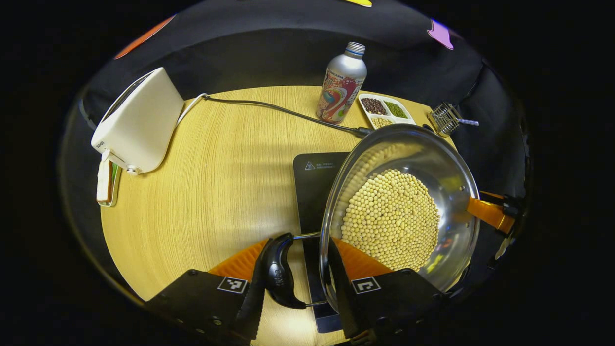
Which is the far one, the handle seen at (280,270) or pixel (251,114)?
pixel (251,114)

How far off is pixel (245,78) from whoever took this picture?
roughly 0.344m

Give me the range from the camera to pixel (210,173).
roughly 0.227m

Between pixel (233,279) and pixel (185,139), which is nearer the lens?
pixel (233,279)

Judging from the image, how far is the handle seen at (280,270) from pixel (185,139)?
roughly 0.321m

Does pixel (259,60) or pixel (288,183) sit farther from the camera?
pixel (259,60)

